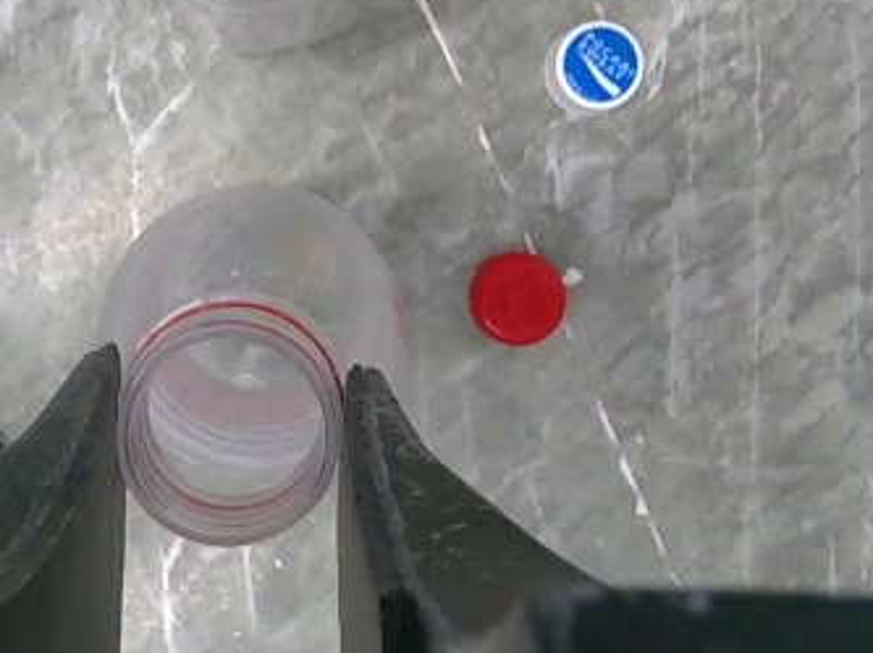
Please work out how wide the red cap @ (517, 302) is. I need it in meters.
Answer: 0.034 m
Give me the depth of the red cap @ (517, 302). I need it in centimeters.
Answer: 34.2 cm
